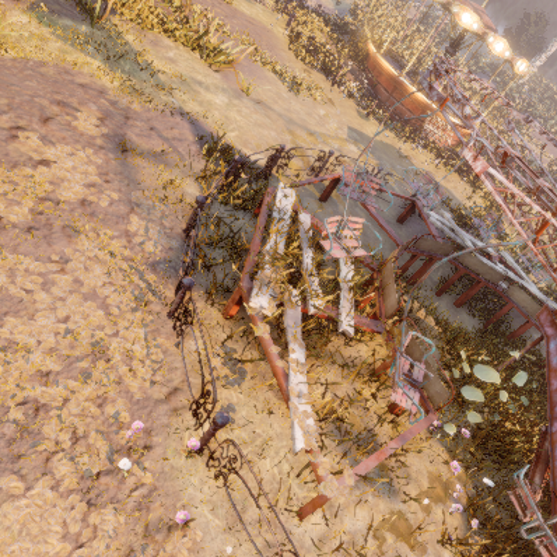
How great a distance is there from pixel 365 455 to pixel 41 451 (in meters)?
4.13

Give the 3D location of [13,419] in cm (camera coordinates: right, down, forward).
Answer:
(-250, 137, 436)

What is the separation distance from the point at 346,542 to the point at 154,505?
237cm

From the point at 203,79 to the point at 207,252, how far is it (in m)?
7.41

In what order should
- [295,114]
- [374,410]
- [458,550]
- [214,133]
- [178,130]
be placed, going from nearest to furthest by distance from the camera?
[458,550] → [374,410] → [178,130] → [214,133] → [295,114]

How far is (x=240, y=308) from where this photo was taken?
7218 mm

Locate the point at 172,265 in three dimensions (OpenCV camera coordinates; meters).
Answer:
(-1.57, -0.14, 7.09)

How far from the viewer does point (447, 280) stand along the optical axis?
12.8 meters

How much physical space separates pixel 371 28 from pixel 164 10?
22.9 meters

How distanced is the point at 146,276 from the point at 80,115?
3882 mm

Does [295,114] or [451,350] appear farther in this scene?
[295,114]

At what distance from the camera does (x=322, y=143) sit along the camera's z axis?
1509 centimetres

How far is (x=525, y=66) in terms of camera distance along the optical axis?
74.4ft

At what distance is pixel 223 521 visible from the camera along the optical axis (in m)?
4.56

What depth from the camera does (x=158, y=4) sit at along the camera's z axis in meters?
15.6

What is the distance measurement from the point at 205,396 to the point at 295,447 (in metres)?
1.18

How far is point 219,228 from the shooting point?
7722 millimetres

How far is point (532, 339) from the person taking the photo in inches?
506

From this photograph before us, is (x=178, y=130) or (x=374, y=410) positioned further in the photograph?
(x=178, y=130)

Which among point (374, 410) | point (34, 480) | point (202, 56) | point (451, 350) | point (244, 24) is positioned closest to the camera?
point (34, 480)

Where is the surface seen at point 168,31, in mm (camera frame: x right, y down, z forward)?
(-2939, -6686, 13865)

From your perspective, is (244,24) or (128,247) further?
(244,24)

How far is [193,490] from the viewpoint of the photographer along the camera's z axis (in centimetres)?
466
